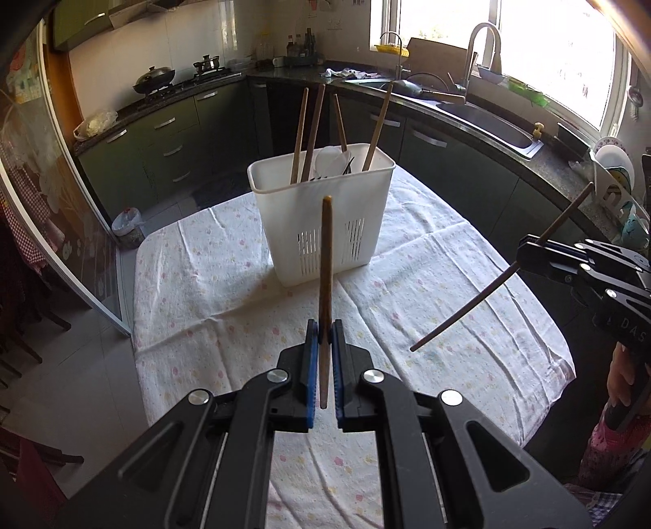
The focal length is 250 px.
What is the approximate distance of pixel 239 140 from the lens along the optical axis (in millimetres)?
1643

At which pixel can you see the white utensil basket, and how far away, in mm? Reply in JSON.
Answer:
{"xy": [290, 220], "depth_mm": 240}

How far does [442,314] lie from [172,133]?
177.1cm

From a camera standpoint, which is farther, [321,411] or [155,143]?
[155,143]

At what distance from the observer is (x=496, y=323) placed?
288 mm

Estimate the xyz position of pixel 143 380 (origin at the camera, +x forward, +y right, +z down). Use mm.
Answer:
(239, -234, 148)

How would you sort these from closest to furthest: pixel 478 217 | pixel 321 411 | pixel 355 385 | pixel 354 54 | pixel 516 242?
pixel 355 385 < pixel 321 411 < pixel 516 242 < pixel 478 217 < pixel 354 54

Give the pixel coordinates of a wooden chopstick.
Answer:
(327, 259)

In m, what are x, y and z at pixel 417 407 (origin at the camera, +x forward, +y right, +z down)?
(0.066, 0.030, 0.044)

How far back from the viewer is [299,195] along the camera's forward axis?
0.218m

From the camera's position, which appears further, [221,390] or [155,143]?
[155,143]

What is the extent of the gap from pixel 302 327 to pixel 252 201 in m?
0.273

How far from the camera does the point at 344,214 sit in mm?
260

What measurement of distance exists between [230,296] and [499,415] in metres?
0.388

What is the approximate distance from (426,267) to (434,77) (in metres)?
1.086

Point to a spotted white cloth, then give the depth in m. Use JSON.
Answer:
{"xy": [227, 309], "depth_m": 0.309}

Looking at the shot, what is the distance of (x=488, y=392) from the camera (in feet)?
0.757

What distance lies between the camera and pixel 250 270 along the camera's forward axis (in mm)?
349

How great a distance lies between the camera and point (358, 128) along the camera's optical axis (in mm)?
883

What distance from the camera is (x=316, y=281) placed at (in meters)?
0.337

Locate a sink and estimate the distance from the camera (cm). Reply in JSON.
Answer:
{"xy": [500, 125], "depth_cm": 71.2}
